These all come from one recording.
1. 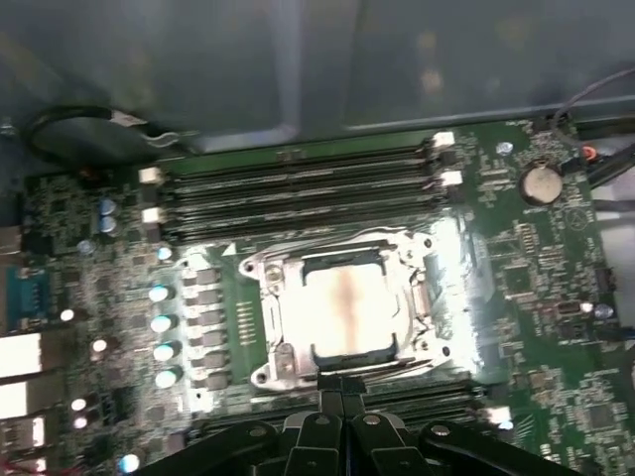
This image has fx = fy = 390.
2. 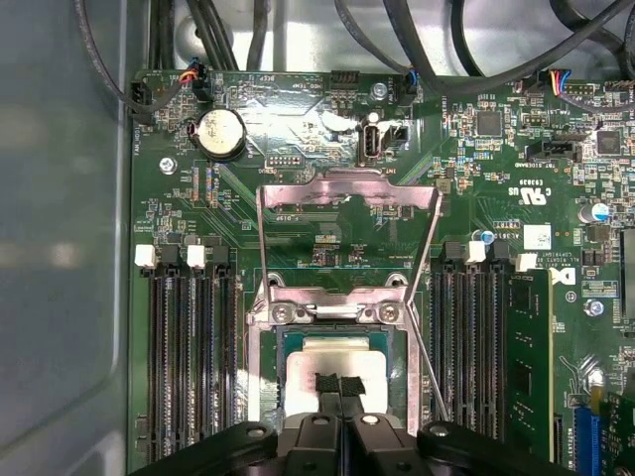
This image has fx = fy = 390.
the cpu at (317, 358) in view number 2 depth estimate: 169 mm
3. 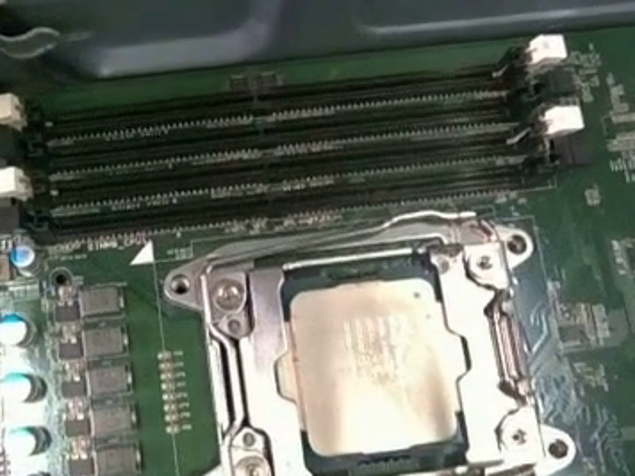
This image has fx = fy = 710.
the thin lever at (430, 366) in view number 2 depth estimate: 178 mm
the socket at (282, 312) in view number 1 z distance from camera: 198 mm
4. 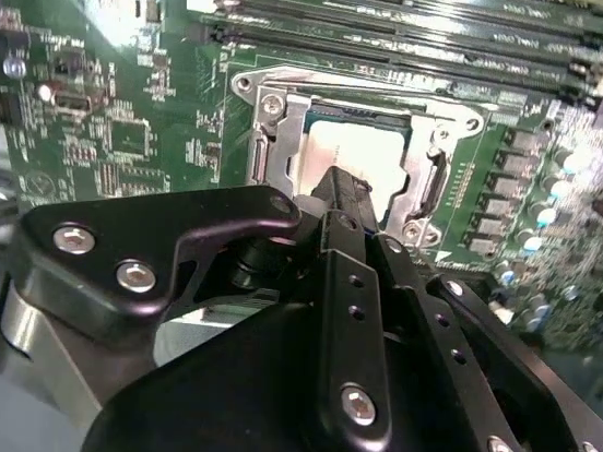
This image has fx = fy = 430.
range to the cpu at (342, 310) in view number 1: 196 mm
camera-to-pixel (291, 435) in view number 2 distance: 110 mm
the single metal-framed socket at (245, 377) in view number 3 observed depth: 184 mm
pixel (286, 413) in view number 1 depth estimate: 193 mm
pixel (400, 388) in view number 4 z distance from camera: 80 mm
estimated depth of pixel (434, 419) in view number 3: 186 mm
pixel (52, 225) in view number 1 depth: 206 mm
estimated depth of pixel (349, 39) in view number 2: 196 mm
